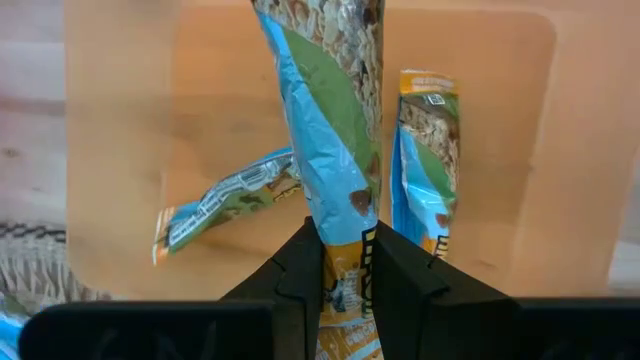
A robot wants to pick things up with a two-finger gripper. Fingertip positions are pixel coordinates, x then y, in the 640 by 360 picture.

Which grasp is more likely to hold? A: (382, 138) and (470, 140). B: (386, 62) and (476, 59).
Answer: A

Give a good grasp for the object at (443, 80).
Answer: [[373, 154], [479, 158]]

